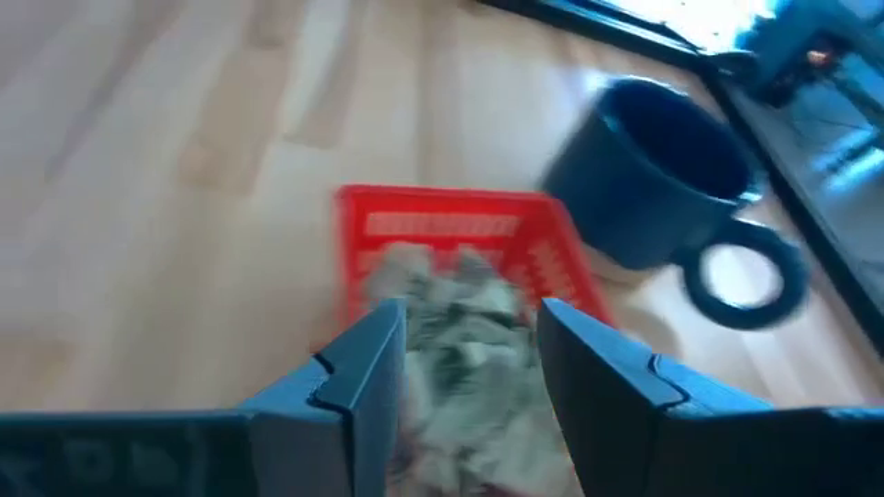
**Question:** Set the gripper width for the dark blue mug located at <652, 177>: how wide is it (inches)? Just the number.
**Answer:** 3.5

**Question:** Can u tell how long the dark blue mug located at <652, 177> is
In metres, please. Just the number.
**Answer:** 0.144

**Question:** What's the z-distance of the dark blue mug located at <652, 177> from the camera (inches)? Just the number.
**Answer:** 8.9

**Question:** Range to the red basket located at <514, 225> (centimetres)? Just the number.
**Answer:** 22.8

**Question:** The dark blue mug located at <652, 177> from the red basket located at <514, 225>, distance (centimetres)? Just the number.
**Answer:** 7.4

